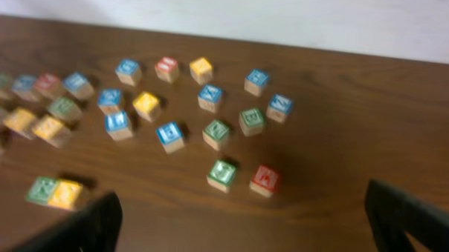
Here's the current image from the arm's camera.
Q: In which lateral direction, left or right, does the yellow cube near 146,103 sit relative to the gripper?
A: left
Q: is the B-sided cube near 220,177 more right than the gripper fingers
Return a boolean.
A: false
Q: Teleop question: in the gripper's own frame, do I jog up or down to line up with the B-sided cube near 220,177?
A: down
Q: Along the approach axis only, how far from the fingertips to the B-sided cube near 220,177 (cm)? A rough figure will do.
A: 19
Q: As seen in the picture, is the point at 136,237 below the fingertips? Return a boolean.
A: true
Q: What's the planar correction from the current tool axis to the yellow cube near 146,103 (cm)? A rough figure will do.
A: left: 15, down: 7
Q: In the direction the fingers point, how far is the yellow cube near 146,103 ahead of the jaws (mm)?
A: 288
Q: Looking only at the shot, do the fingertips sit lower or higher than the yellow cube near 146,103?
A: lower
